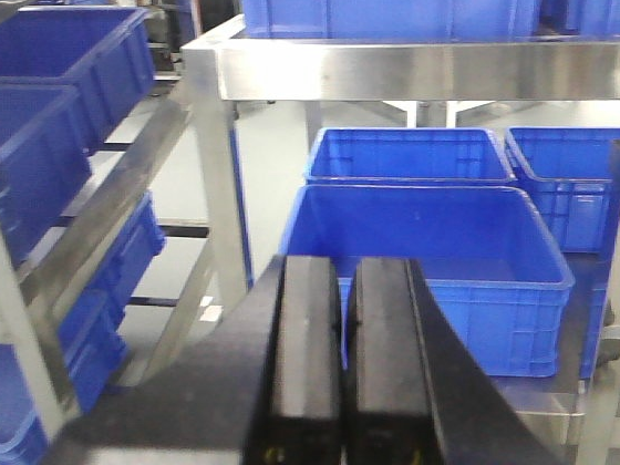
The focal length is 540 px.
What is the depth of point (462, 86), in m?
0.576
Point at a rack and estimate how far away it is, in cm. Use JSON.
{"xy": [231, 69], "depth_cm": 59.0}
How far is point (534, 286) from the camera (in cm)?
75.3
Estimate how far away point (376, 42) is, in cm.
58.1
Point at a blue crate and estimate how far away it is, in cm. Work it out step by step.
Location: (507, 318)
Opposite edges: (283, 240), (568, 293)
Size in pixels = √((568 - 283)² + (293 - 240)²) = 290 px
True size ≈ 42.0 cm
Distance from the camera = focal length × true size / size in pixels = 540 × 42.0 / 290 = 78.2 cm
